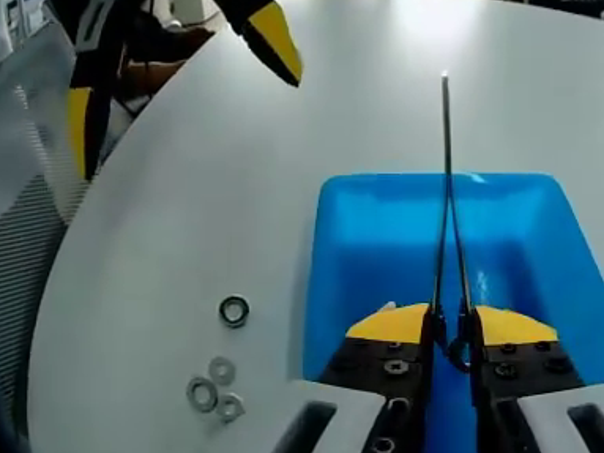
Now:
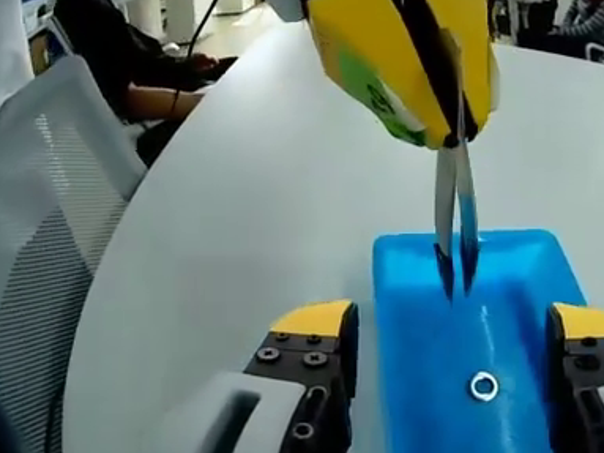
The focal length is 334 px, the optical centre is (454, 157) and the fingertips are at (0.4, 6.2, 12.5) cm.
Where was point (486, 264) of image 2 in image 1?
[479, 212]
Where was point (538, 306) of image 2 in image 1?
[538, 261]
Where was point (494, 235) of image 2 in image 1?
[493, 178]
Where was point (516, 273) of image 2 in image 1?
[513, 224]
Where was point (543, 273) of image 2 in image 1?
[545, 225]
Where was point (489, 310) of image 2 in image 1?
[477, 268]
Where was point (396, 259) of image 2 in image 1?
[352, 203]
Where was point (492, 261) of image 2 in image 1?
[486, 208]
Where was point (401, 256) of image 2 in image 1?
[357, 199]
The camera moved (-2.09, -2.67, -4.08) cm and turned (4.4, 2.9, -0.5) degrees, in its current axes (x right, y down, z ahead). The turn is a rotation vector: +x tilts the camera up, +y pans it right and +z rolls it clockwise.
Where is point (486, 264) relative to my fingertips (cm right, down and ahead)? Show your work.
In image 1: (479, 212)
Lens distortion: small
Corrected for the turn = (479, 212) rotated by (-4.4, -2.9, 0.5) degrees = (462, 239)
Disparity in y = 239 - 264 = -25 px
Pixels from centre = 239 - 157 = 82 px
Depth = (focal length * move down - pixels from centre * move ahead) / disparity = (334 * (-2.67) - 82 * (-4.08)) / (-25) = (-891.78 - (-334.56)) / (-25) = -557.22 / (-25) = 22.3 cm
Right of the camera ~ 2.2 cm
Down from the camera ~ 7.5 cm
From the fingertips = (right, down, depth) - fingertips = (2.2, 7.5, 22.3) - (0.4, 6.2, 12.5) = (1.8, 1.3, 9.8) cm
Between the fingers? no
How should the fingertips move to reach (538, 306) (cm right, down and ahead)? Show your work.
In image 1: (538, 261)
Lens distortion: too large to triangulate
Estimated depth ~ 21.6 cm
Right of the camera ~ 6.0 cm
Down from the camera ~ 10.7 cm
From the fingertips = (right, down, depth) - fingertips = (6.0, 10.7, 21.6) - (0.4, 6.2, 12.5) = (5.6, 4.5, 9.1) cm
Between the fingers? no
